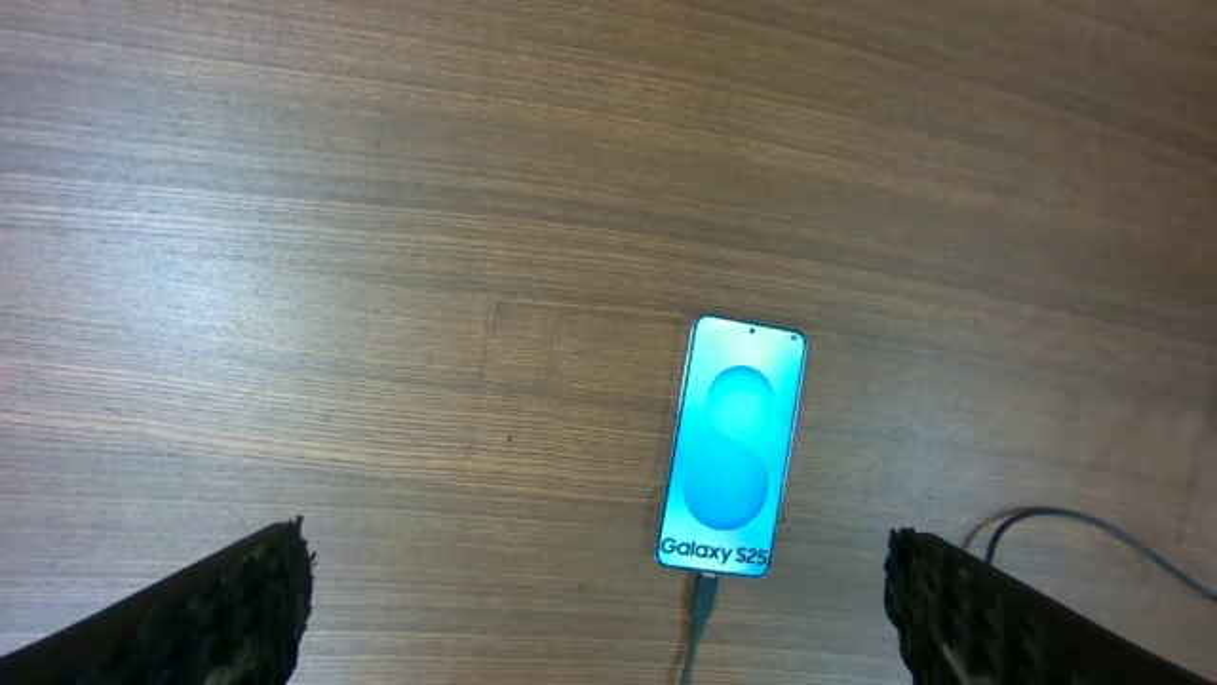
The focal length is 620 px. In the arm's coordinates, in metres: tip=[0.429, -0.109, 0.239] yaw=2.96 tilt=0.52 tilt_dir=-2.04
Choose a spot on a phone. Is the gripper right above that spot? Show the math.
Phone: at (736, 411)
Going straight down, the gripper lands at: (534, 421)
Error right in the picture: about 0.116 m
Error up in the picture: about 0.005 m
Picture right, in the arm's axes = (cos(yaw), sin(yaw)) = (cos(2.96), sin(2.96)) = (-0.984, 0.181)
Picture up, in the arm's axes = (-sin(yaw), cos(yaw)) = (-0.181, -0.984)
Move = error right * picture right + error up * picture up = 0.116 * (-0.984, 0.181) + 0.005 * (-0.181, -0.984) = (-0.115, 0.016) m
Goal = tip + move = (0.429, -0.109) + (-0.115, 0.016) = (0.314, -0.093) m
Distance to move = sqrt((-0.115)^2 + 0.016^2) = 0.116 m
Lined up (within 0.02 m)? 0.116 >= 0.02, so no
